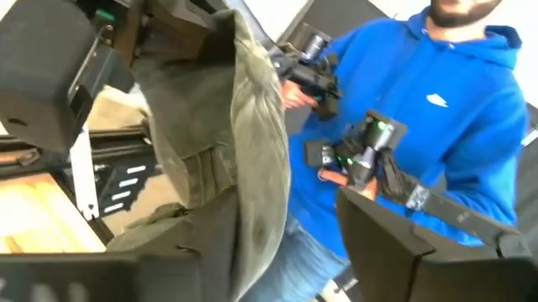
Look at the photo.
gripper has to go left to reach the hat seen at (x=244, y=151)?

yes

